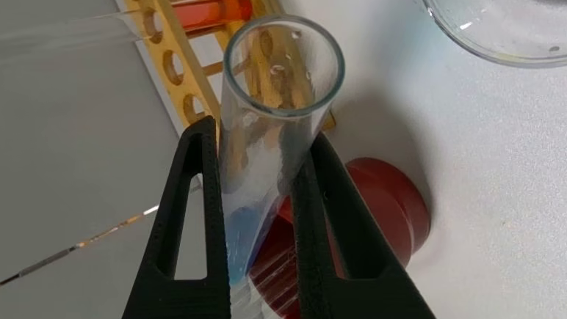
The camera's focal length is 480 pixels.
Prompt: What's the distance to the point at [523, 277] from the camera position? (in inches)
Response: 10.8 in

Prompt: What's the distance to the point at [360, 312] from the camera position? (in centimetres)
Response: 7.7 cm

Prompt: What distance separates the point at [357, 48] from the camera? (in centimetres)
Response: 29.1 cm

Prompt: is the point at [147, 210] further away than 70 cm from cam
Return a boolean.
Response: false

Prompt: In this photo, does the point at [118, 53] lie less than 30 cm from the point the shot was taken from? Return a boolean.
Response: false

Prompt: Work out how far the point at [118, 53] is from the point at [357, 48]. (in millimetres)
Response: 287 mm

